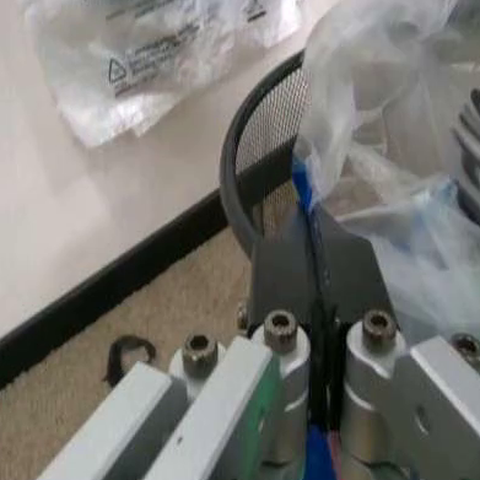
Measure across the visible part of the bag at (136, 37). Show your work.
Physical size ≈ 29.2 cm
Opposite edges: (33, 37), (285, 37)
Apparent size = 285 - 33 = 252 px
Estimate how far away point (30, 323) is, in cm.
49.8
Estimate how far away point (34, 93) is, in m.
0.425
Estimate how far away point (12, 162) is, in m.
0.434
